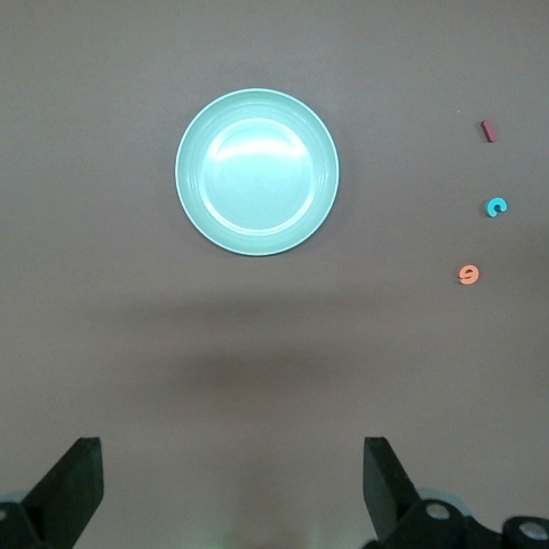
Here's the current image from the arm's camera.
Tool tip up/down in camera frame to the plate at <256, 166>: Up.
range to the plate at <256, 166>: 21.6 inches.
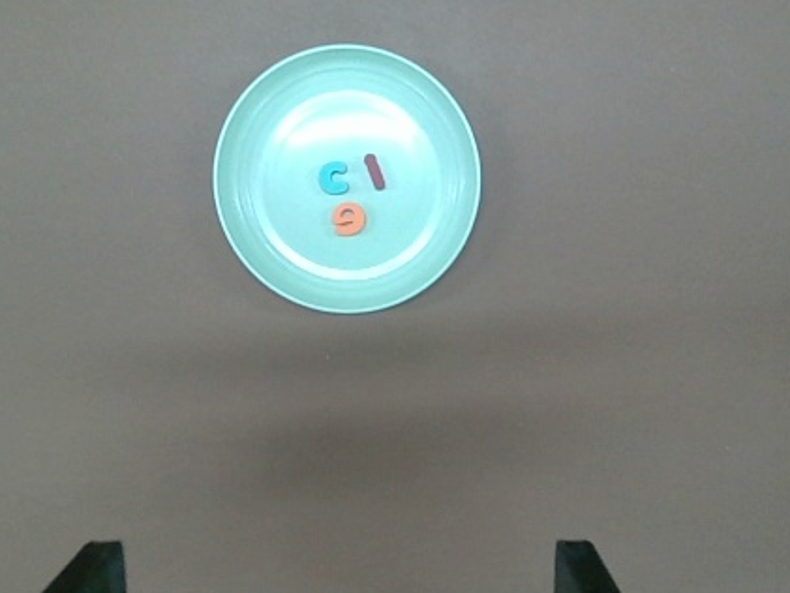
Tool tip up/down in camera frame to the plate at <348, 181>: Up.
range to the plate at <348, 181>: 21.8 inches.
